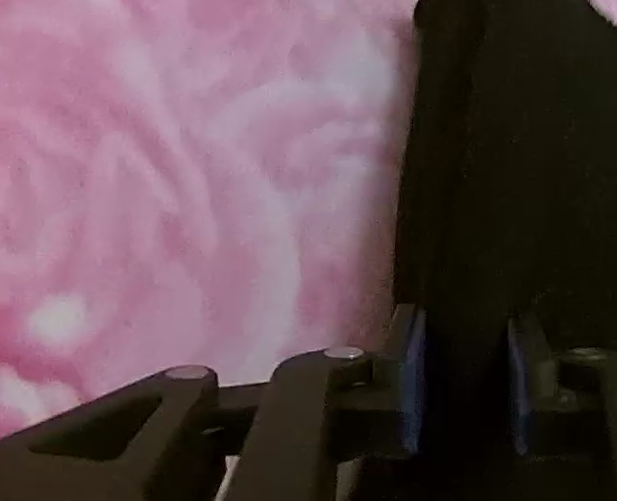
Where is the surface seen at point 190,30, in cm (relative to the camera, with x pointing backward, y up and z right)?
(-23.6, 7.3, -4.2)

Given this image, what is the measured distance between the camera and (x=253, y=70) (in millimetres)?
243

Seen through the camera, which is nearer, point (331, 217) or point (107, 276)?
point (107, 276)

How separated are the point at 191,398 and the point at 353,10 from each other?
232 mm

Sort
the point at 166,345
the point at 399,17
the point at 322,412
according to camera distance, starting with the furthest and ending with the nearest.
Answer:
the point at 399,17
the point at 166,345
the point at 322,412

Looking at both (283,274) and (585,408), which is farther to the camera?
(283,274)

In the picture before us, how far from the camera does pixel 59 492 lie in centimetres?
7.0

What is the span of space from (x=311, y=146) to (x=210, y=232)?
5.5 cm

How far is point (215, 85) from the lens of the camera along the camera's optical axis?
0.756 feet

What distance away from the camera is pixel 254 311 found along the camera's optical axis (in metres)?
0.197

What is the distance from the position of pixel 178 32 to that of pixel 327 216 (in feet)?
0.264

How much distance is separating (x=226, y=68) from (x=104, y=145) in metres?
0.058

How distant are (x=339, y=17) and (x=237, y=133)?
0.287ft

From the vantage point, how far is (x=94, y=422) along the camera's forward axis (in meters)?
0.088

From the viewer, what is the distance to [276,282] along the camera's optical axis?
0.676 ft

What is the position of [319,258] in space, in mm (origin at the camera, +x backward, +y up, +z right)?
(-217, -2, 3)

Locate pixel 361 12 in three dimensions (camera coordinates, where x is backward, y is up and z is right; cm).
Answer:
(-29.1, 10.0, 2.1)

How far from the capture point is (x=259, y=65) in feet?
0.803

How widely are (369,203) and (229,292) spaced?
0.066 metres

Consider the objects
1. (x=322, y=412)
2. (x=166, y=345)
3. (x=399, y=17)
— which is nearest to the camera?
(x=322, y=412)

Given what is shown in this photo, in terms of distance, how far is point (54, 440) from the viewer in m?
0.083

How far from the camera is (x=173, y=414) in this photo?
0.088 metres
